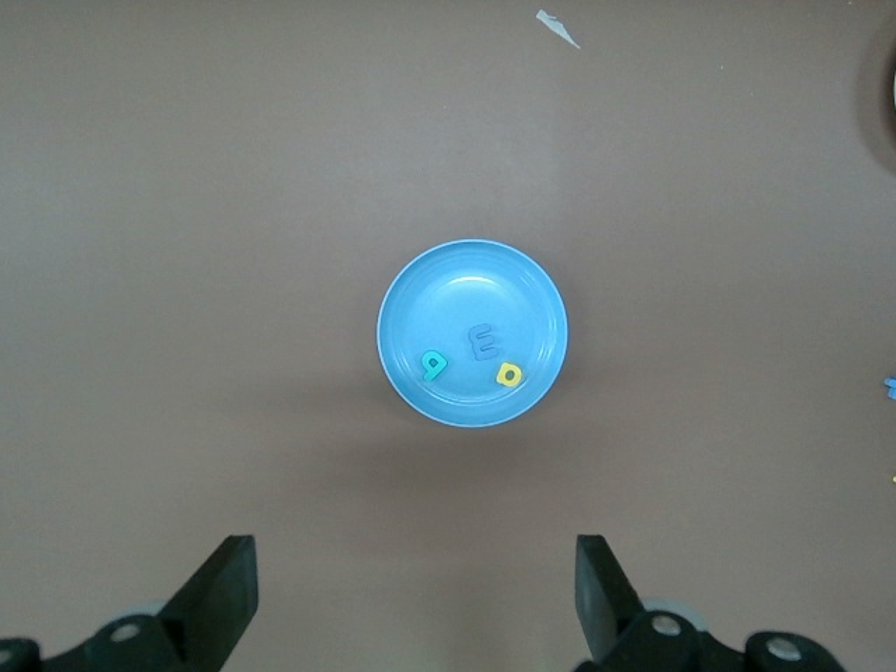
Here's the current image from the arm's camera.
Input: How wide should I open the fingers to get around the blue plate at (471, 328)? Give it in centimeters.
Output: Maybe 19.5 centimeters.
